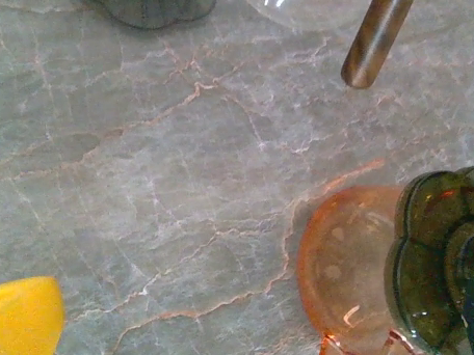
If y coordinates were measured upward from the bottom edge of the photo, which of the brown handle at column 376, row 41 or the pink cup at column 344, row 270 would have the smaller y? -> the pink cup
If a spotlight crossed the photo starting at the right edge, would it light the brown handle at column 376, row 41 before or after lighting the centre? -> before
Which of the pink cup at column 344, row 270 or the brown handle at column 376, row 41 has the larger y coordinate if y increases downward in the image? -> the pink cup
